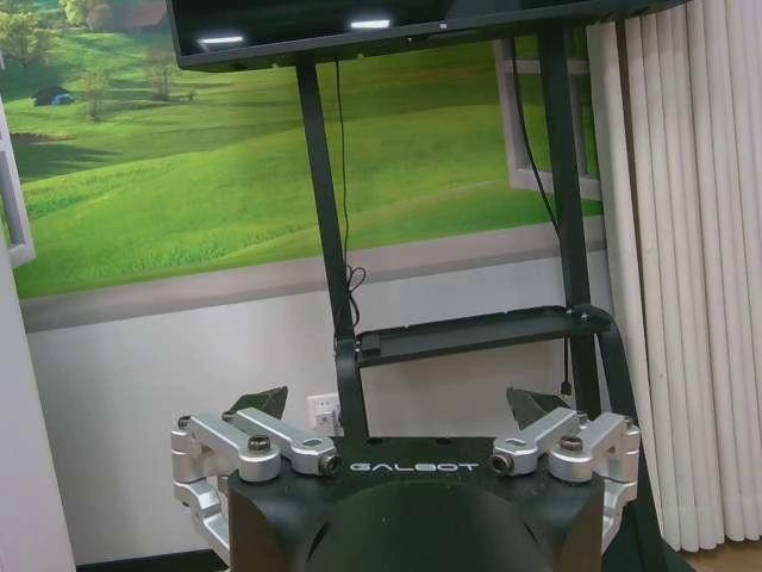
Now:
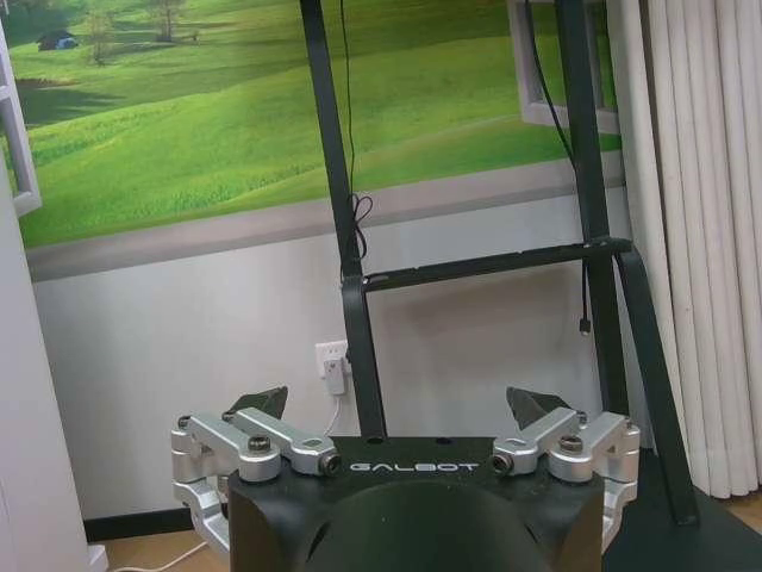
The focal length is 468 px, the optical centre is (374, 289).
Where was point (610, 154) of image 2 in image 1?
[592, 218]
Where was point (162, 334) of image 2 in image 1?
[156, 385]
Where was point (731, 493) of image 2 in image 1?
[700, 547]
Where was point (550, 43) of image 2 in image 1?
[537, 112]
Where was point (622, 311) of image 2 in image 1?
[601, 373]
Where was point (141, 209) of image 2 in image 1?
[135, 263]
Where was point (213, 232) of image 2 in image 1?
[208, 287]
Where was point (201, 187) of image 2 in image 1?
[196, 243]
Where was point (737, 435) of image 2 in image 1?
[706, 492]
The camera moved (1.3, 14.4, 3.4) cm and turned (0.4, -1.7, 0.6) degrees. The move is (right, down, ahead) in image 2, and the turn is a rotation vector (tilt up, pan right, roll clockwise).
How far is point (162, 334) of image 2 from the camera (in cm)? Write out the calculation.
Match in image 1: (156, 385)
Lens distortion: small
Without the rotation = (156, 385) rotated by (-0.4, 1.7, -0.6) degrees = (173, 389)
Disparity in y = 389 - 334 = 55 px
Pixels from centre = 389 - 289 = 100 px
Depth = (focal length × move down - pixels from centre × move ahead) / disparity = (468 × 14.4 - 100 × 3.4) / 55 = (6739.2 - 340) / 55 = 6399.2 / 55 = 116.3 cm
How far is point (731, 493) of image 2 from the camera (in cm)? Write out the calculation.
Match in image 1: (700, 547)
Lens distortion: small
Without the rotation = (700, 547) rotated by (-0.4, 1.7, -0.6) degrees = (725, 553)
Disparity in y = 553 - 493 = 60 px
Pixels from centre = 553 - 289 = 264 px
Depth = (focal length × move down - pixels from centre × move ahead) / disparity = (468 × 14.4 - 264 × 3.4) / 60 = (6739.2 - 897.6) / 60 = 5841.6 / 60 = 97.4 cm
